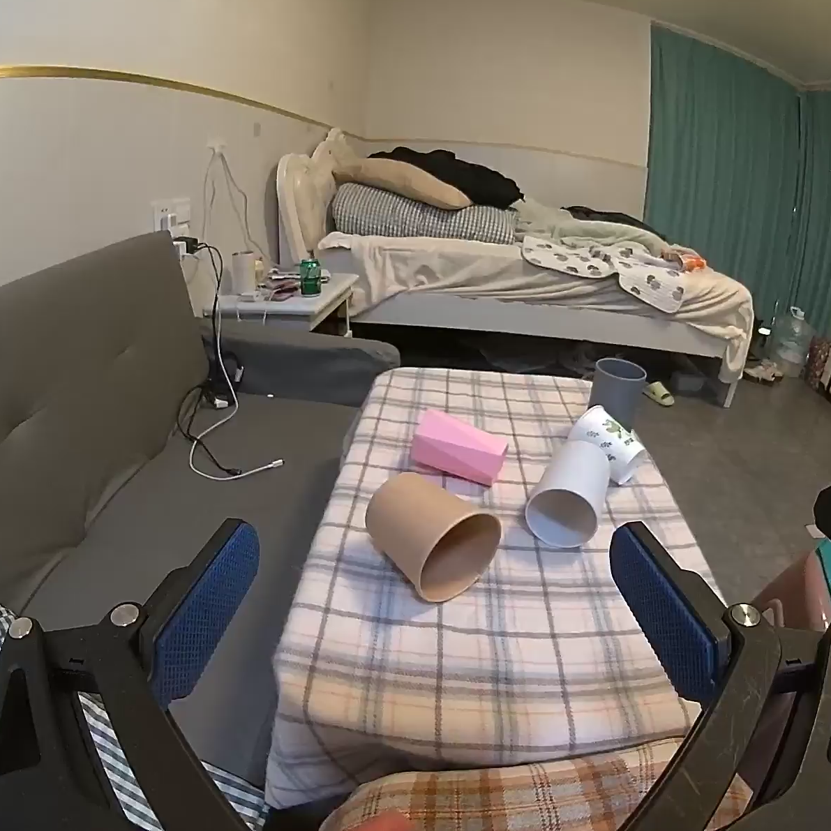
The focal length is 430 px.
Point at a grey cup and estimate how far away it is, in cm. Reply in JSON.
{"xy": [618, 388], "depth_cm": 51.4}
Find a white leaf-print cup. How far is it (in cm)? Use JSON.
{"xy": [610, 444], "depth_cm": 46.5}
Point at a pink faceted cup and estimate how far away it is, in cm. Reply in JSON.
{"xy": [460, 446], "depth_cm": 46.0}
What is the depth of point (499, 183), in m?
1.822
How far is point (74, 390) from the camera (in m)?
0.580
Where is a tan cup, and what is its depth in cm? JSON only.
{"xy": [432, 535], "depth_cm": 30.1}
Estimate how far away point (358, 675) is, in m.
0.265
